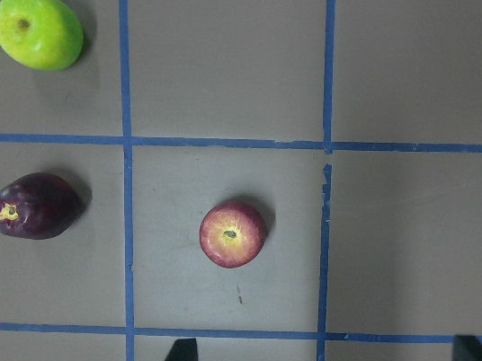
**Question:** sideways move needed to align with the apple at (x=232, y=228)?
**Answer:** 3.0 in left

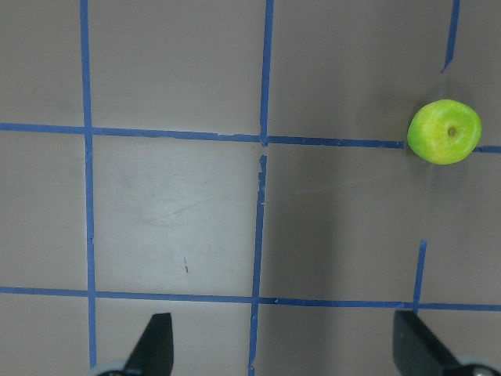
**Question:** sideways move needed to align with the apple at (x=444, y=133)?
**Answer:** 8.5 in right

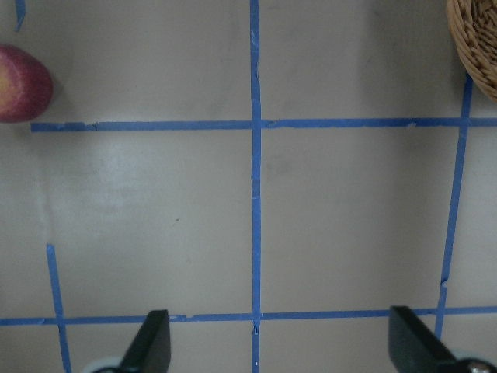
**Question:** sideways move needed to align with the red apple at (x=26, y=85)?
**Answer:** 8.7 in left

